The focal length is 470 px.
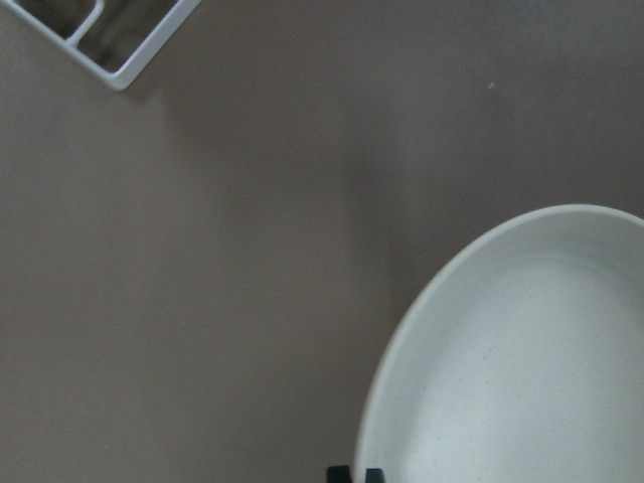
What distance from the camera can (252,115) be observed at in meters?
0.226

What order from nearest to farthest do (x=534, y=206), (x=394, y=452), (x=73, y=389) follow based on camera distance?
(x=394, y=452), (x=73, y=389), (x=534, y=206)

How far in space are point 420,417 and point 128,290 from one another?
138mm

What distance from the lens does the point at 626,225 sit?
0.610 feet

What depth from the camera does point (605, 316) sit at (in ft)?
0.653

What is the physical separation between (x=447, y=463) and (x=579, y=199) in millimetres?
155

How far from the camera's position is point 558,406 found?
193mm

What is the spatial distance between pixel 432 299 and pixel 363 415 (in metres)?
0.075

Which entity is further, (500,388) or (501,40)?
(501,40)

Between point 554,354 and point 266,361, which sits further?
point 266,361

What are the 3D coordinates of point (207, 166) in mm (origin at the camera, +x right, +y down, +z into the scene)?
(-54, -37, 222)

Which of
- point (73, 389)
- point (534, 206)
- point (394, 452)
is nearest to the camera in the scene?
point (394, 452)

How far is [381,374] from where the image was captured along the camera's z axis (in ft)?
0.590

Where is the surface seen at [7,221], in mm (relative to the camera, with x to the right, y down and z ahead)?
(-141, -10, 208)

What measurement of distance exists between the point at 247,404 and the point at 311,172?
0.372 ft

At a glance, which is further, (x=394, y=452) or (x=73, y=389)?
(x=73, y=389)

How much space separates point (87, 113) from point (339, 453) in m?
0.197

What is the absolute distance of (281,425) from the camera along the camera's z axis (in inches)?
8.56

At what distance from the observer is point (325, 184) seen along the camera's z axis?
0.229 meters

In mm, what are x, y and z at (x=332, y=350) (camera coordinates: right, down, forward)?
(5, 51, 223)

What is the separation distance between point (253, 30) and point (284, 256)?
111 mm

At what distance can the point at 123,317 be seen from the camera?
21.2cm

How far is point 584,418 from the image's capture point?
194mm
